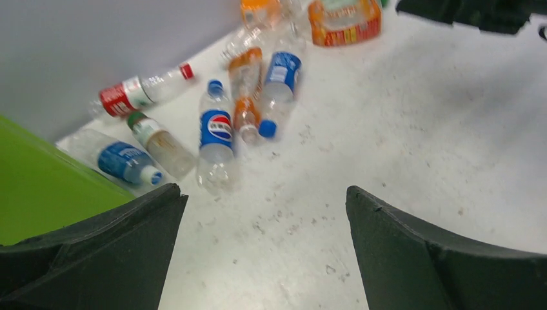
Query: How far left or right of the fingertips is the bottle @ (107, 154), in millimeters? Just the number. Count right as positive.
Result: -291
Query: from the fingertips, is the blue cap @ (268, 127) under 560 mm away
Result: yep
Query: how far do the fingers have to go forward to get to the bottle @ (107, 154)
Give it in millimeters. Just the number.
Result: 233
